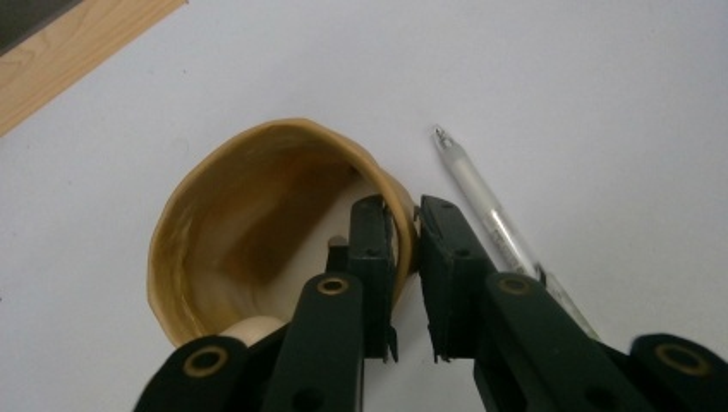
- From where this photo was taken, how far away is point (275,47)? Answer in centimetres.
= 23.1
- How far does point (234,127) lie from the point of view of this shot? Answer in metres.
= 0.214
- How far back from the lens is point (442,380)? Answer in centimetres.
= 16.1
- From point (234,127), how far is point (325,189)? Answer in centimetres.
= 8.1
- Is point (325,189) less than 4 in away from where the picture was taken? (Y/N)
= N
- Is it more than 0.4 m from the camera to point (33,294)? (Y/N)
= N
